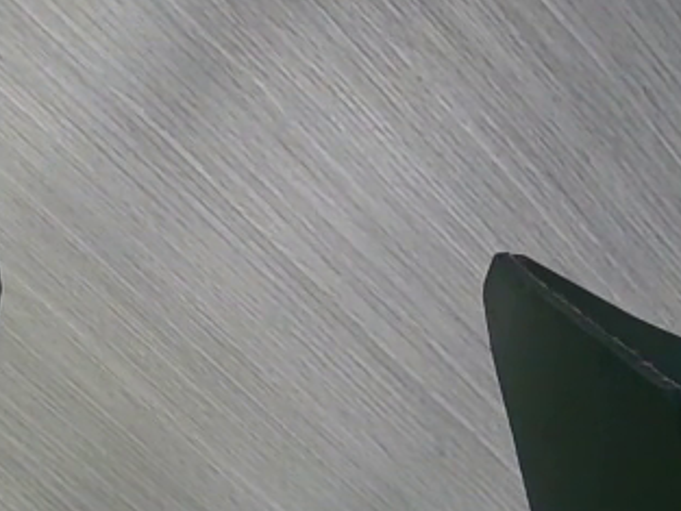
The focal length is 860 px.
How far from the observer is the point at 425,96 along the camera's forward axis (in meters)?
0.28

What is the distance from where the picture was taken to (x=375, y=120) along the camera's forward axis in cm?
27.9

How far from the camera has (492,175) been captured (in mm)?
289

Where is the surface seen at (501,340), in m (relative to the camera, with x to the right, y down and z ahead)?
(0.026, 0.014, 0.147)

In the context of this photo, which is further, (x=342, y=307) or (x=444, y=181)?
(x=342, y=307)

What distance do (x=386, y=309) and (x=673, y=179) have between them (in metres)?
0.11

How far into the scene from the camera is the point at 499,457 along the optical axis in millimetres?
347

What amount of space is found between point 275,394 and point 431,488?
0.07m

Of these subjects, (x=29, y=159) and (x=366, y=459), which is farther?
(x=366, y=459)

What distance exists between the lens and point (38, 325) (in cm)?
32.1

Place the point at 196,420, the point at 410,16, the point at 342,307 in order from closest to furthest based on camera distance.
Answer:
1. the point at 410,16
2. the point at 342,307
3. the point at 196,420

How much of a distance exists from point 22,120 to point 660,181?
0.21 m

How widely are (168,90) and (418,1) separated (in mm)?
86

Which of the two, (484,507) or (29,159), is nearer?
(29,159)

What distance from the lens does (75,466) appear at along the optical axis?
355 mm

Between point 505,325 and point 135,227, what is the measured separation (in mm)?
186

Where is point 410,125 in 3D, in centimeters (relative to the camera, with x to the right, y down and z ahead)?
(2.2, -4.3, 28.0)

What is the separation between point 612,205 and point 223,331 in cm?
14.4

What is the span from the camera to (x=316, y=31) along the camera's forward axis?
265 mm

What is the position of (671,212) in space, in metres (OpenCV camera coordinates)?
(0.109, -0.015, 0.294)

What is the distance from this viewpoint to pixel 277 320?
318 millimetres

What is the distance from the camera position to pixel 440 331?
0.32 m

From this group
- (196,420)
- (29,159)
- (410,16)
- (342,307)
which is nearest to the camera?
(410,16)
